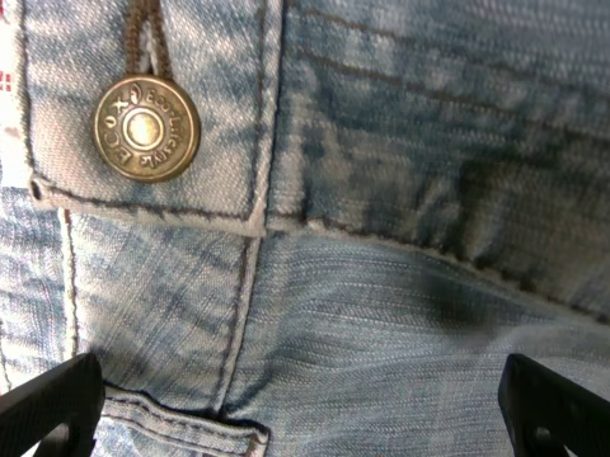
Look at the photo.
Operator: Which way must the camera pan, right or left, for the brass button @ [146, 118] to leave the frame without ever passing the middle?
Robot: right
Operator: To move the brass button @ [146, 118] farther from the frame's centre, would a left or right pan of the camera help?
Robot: right
